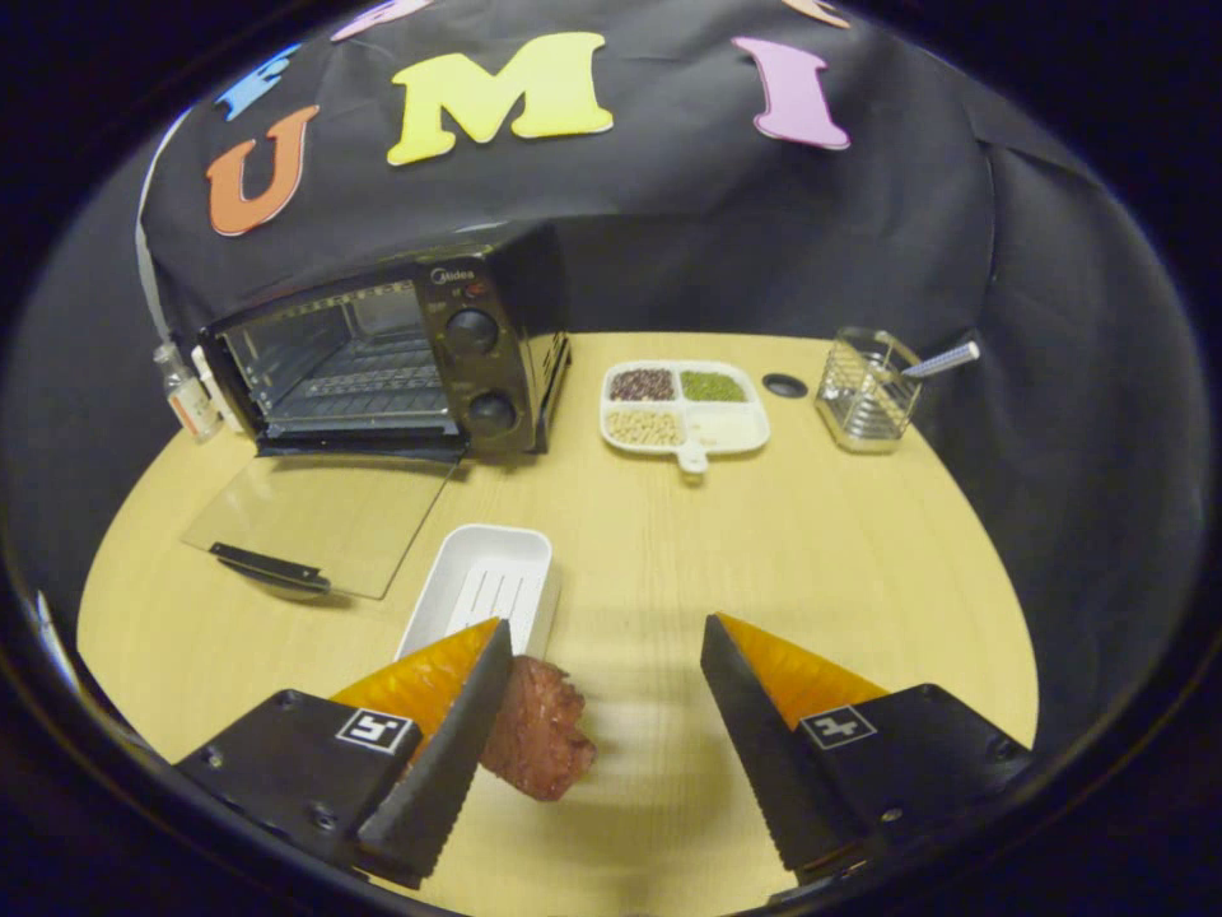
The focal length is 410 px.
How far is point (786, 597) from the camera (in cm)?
23.9
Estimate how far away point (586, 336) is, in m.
0.565
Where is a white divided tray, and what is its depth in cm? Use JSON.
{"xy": [726, 424], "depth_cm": 36.4}
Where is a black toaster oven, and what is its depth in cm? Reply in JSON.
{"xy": [397, 361], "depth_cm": 43.7}
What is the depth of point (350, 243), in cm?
48.3
